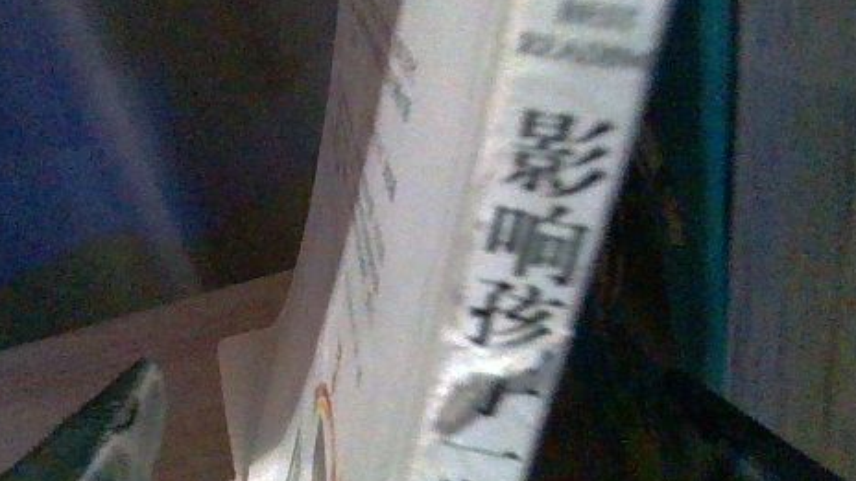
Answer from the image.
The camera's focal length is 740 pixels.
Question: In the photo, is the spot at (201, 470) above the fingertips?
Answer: no

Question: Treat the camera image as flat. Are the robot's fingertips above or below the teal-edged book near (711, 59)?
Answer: below

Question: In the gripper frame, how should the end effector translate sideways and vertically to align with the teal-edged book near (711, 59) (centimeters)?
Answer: 3.7 cm right, 4.3 cm up

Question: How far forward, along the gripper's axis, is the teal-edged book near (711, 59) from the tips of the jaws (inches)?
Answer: 0.5 in

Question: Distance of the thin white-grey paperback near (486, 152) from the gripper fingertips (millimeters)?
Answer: 52 mm

